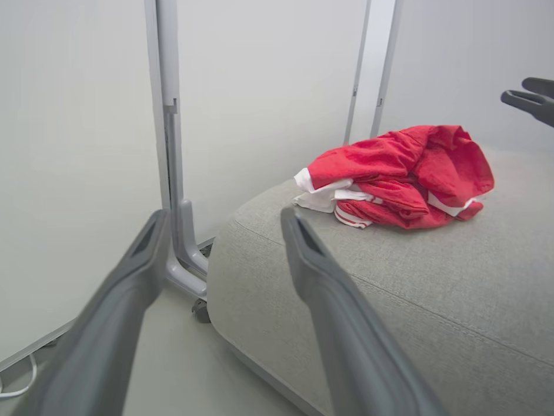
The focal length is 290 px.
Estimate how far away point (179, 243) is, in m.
0.793
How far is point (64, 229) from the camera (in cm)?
53.5
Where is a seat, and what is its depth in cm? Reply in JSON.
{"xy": [484, 288], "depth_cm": 29.4}
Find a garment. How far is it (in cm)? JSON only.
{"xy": [406, 180], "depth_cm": 40.0}
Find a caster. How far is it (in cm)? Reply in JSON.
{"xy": [197, 308], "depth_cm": 69.9}
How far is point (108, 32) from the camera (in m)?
0.503
